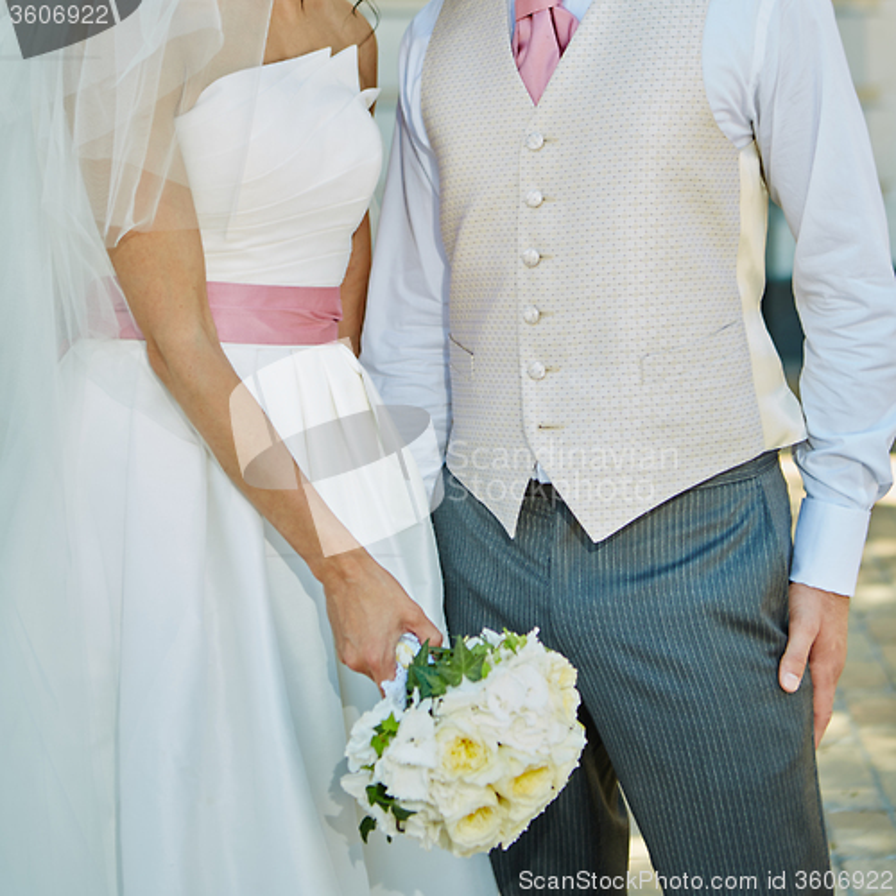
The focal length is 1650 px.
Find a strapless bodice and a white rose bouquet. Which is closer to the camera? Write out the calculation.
Strapless bodice: pixel (282, 169), depth ~ 160.6 cm
White rose bouquet: pixel (466, 742), depth ~ 137.8 cm
Depths: 137.8 < 160.6
Closer: white rose bouquet
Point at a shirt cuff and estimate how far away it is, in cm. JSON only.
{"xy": [828, 545], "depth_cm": 162.9}
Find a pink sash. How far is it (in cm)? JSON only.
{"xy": [264, 314], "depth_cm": 165.3}
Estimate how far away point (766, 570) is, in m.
1.617
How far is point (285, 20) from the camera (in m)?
1.698
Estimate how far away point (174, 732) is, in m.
1.518
